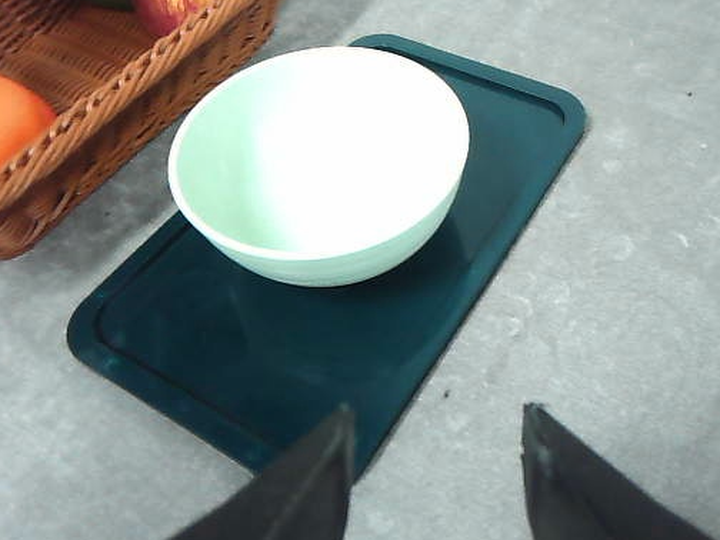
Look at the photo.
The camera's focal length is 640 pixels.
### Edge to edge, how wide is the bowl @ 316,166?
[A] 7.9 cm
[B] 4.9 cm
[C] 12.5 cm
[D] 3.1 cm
C

